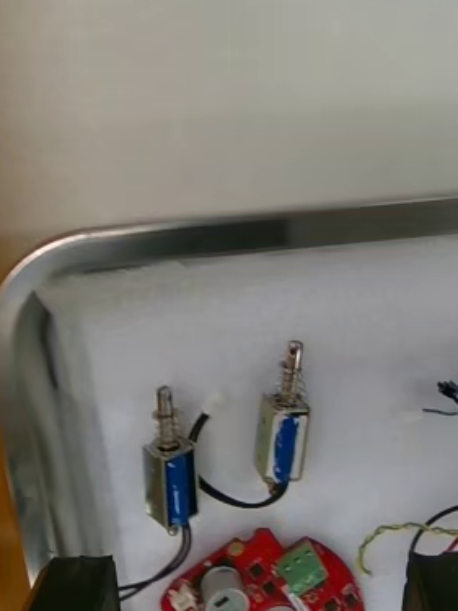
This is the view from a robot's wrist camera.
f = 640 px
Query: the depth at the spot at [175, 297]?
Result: It's 22.8 cm away.
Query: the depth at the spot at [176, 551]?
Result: It's 25.9 cm away.
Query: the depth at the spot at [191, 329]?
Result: It's 23.2 cm away.
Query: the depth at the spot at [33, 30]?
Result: It's 20.1 cm away.
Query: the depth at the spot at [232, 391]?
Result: It's 24.1 cm away.
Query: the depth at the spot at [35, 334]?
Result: It's 21.3 cm away.
